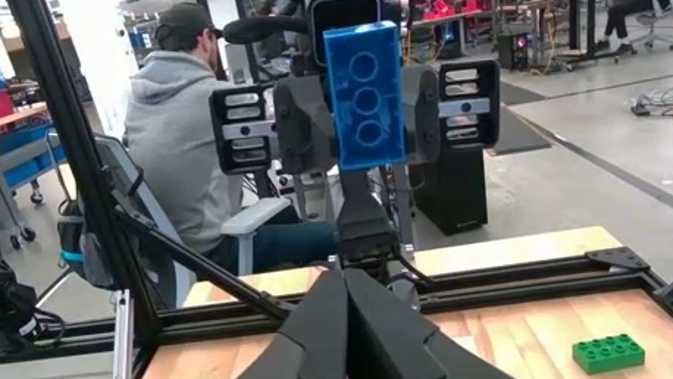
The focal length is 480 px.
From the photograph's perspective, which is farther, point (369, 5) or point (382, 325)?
point (369, 5)

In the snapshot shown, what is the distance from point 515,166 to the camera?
11.091 feet

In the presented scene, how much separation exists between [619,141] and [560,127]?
59.3 centimetres

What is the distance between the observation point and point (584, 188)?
2.88 meters

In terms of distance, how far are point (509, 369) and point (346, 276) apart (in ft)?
1.79

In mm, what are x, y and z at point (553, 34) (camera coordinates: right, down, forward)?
(2525, -1810, 5808)

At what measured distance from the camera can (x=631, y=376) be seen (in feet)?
1.74

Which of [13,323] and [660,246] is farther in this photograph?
[660,246]

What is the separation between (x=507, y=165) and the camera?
3430 millimetres

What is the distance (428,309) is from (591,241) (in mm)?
307

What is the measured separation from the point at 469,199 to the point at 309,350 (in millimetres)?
2599

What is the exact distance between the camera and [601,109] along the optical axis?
430.9cm

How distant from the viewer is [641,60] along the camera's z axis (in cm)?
557.7

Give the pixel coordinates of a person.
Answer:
[171,103]

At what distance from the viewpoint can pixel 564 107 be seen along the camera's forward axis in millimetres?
4509

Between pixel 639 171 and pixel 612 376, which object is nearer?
pixel 612 376

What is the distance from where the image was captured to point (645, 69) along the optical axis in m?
5.23

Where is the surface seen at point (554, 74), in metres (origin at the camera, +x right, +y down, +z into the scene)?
(2.532, -1.339, 5.771)
